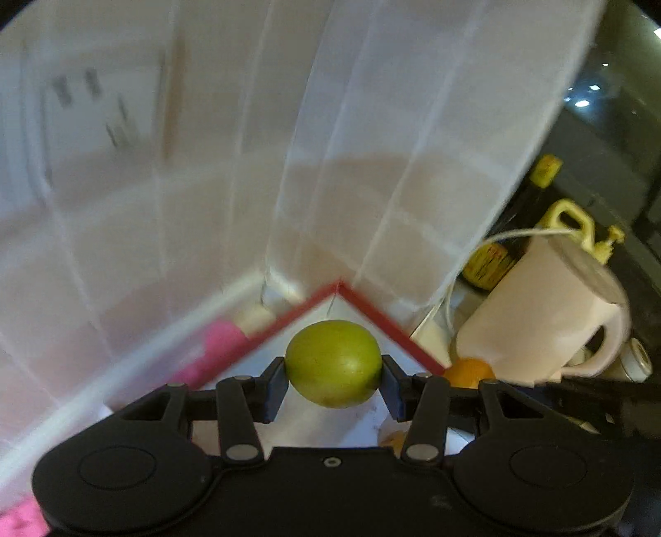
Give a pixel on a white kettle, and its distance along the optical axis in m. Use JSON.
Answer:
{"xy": [545, 310], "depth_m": 0.292}

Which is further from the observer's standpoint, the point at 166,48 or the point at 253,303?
the point at 253,303

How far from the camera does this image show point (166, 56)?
0.394ft

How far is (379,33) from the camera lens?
18.2cm

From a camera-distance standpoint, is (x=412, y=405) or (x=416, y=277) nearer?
(x=412, y=405)

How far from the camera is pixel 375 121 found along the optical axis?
0.226m

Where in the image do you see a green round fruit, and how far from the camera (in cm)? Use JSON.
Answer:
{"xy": [333, 364], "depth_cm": 13.0}

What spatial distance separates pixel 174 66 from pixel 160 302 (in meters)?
0.204

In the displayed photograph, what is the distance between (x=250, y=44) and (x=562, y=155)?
20.27 inches

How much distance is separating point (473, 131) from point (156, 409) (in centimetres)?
24.6

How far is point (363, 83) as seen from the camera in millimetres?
214

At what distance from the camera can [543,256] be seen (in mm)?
297

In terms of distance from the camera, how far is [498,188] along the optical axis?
19.8 centimetres

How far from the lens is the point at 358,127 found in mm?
237

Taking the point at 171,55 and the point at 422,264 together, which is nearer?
the point at 171,55

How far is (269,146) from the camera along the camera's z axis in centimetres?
25.8

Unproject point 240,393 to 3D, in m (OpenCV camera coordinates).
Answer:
(-0.028, 0.033, 0.090)

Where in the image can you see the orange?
(469, 372)

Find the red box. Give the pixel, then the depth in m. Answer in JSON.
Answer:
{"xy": [364, 302], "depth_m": 0.302}

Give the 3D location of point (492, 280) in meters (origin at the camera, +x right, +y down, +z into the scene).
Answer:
(0.272, -0.013, 0.464)

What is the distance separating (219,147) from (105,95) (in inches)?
4.37
